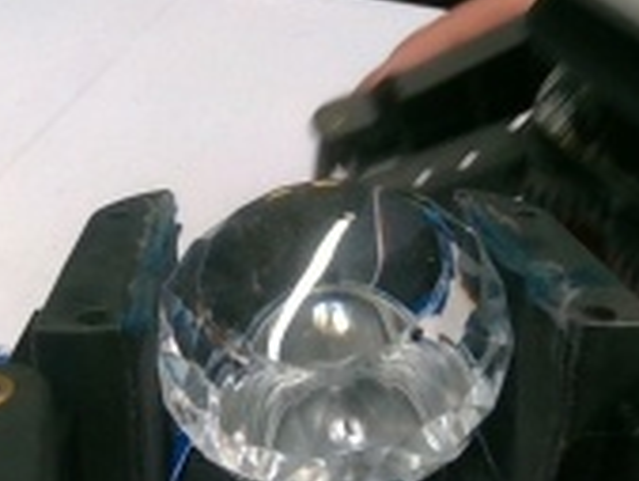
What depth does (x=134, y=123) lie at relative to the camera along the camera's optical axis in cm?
41.3

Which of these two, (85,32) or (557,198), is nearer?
(557,198)

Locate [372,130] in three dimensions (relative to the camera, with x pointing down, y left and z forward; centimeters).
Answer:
(-2.4, -1.2, 18.9)

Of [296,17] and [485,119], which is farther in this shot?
[296,17]

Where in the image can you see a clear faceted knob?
(330, 338)

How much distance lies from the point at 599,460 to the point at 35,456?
0.056 m

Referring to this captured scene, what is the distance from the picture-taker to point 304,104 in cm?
43.2

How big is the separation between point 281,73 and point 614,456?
387 millimetres

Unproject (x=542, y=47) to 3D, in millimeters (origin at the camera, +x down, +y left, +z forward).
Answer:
(-31, -36, 141)

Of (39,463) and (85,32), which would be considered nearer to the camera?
(39,463)

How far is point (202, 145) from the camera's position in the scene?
40.1 cm

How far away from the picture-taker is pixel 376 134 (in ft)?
0.623

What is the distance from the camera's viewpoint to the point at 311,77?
1.479ft

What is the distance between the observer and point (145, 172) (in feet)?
1.261

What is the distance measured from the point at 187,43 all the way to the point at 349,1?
0.109 m

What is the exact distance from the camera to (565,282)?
8.8 cm

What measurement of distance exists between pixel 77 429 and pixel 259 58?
0.403m

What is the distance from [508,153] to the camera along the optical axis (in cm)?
18.4
